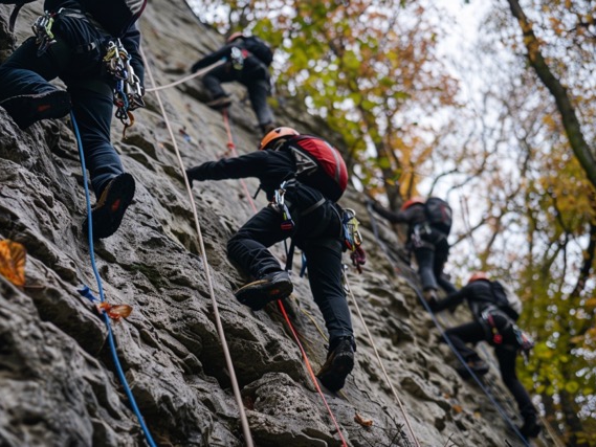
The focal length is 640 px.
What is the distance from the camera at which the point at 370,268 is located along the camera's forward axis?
859cm

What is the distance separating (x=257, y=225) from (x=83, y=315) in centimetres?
234

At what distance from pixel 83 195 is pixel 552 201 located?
10964 millimetres

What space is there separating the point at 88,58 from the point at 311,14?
868 centimetres

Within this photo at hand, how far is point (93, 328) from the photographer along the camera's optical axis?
2769mm

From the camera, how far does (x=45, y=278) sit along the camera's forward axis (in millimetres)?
2702

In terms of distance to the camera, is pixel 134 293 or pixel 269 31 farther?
pixel 269 31

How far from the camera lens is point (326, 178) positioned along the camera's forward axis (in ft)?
17.0

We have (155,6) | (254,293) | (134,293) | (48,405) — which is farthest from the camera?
(155,6)

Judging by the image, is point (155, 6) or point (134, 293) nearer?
point (134, 293)

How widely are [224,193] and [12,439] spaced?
495 centimetres

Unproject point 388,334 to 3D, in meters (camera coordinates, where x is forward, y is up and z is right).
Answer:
(7.09, -1.23, 1.00)

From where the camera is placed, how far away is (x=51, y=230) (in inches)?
131

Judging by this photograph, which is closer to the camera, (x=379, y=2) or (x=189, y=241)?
(x=189, y=241)

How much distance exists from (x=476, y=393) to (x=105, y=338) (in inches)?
245

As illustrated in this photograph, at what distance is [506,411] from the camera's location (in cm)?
812

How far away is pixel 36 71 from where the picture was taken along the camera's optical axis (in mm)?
4010

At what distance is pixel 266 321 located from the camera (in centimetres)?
458

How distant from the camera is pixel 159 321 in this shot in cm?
359

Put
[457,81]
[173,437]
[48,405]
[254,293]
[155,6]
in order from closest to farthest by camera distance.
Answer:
1. [48,405]
2. [173,437]
3. [254,293]
4. [155,6]
5. [457,81]

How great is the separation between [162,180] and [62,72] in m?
1.39

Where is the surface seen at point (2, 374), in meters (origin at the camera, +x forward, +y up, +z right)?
(2.14, -0.50, -0.99)

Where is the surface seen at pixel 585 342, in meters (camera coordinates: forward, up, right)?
(11.87, -2.21, 5.32)
